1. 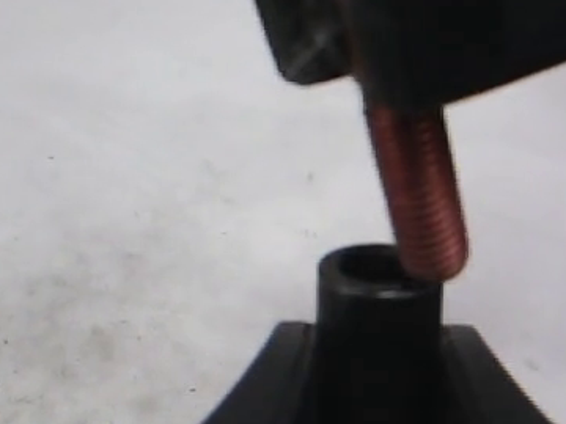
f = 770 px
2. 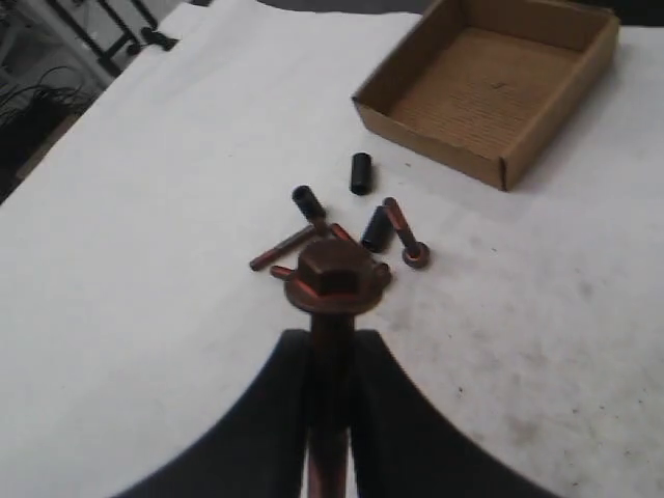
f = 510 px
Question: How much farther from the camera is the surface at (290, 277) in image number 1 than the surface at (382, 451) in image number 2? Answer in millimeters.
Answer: 354

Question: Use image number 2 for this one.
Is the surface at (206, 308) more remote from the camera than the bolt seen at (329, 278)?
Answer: yes

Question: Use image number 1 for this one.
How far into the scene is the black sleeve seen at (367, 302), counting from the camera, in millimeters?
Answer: 102

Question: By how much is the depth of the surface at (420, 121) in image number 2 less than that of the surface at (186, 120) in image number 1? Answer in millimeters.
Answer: 86

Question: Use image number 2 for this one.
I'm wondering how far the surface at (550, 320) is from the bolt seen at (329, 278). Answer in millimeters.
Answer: 270

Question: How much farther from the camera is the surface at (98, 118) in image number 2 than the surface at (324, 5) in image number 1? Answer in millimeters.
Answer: 568

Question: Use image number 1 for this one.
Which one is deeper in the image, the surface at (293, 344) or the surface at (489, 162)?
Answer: surface at (489, 162)

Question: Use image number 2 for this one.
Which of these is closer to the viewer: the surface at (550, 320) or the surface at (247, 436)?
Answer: surface at (247, 436)

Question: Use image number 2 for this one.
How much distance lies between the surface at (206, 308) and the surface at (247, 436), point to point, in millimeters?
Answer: 366

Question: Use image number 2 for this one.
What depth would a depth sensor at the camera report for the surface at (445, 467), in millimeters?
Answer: 66

